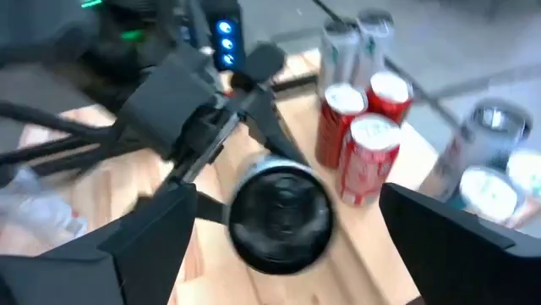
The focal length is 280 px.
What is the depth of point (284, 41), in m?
2.428
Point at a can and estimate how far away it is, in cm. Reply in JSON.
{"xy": [344, 104], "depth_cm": 35.8}
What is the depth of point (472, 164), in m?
0.301
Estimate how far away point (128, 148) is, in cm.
54.2
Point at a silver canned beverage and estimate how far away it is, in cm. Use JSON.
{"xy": [341, 37], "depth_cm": 41.3}
